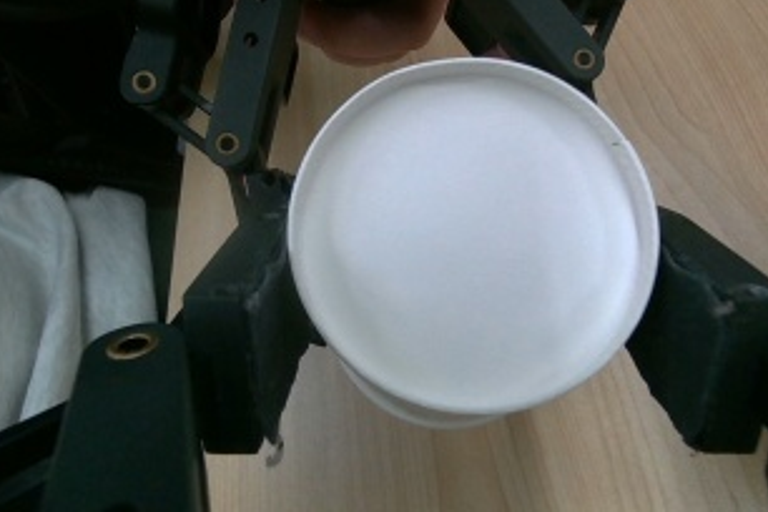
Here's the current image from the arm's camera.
how wide would u say the white paper cup at pixel column 473, row 242 is
No need to be exact.
Close to 5 cm.

